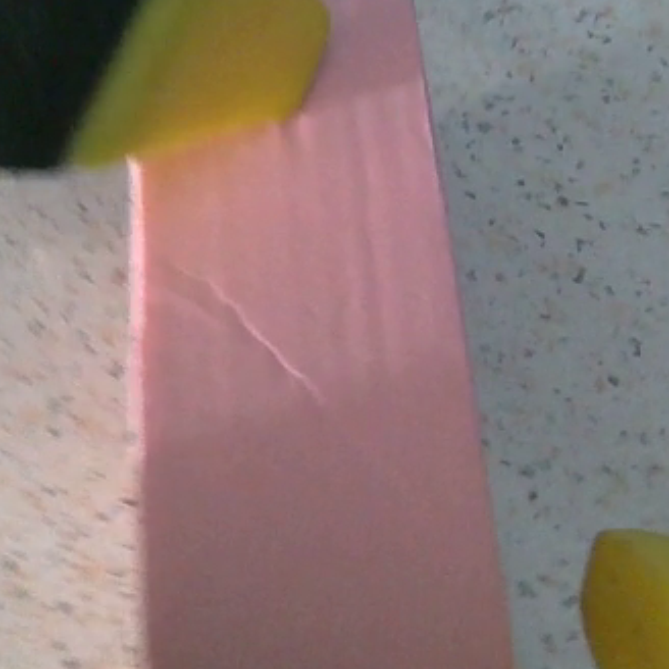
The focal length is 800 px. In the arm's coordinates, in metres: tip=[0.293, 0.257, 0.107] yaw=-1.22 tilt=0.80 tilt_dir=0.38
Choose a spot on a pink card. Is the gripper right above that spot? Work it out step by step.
Pink card: pixel (329, 608)
Where the gripper would land: (251, 571)
Offset right in the picture ≈ 0.009 m
Offset up in the picture ≈ -0.004 m
Picture right, in the arm's axes = (cos(yaw), sin(yaw)) = (cos(-1.22), sin(-1.22)) = (0.344, -0.939)
Picture up, in the arm's axes = (-sin(yaw), cos(yaw)) = (0.939, 0.344)
Move = offset right · picture right + offset up · picture up = 0.009 · (0.344, -0.939) + (-0.004) · (0.939, 0.344) = (-0.001, -0.010) m
Goal = tip + move = (0.293, 0.257) + (-0.001, -0.010) = (0.292, 0.247) m
Length of the move = √((-0.001)² + (-0.010)²) = 0.010 m
Lined up (within 0.02 m)? 0.010 < 0.02, so yes
